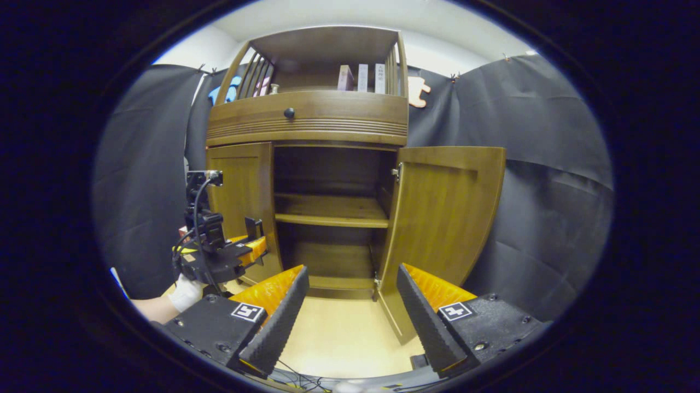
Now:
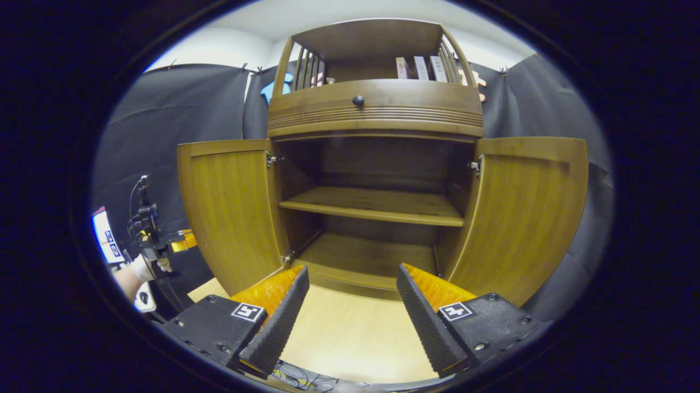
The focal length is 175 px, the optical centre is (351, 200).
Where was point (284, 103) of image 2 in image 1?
[224, 113]
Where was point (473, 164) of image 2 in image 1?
[394, 170]
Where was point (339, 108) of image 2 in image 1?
[272, 119]
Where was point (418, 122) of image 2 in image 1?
[342, 133]
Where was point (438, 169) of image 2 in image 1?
[368, 173]
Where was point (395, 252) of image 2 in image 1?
[334, 254]
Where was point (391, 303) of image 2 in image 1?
[336, 302]
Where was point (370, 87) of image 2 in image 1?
[304, 98]
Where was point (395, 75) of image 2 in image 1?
[335, 83]
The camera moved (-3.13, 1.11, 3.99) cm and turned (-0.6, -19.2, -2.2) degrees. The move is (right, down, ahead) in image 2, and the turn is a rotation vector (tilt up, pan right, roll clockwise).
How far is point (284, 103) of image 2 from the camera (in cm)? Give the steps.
Match in image 1: (224, 113)
Lens distortion: too large to triangulate
Depth by eye ≈ 38.7 cm
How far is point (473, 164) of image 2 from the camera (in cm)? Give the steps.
Match in image 1: (394, 170)
Lens distortion: too large to triangulate
Depth by eye ≈ 29.9 cm
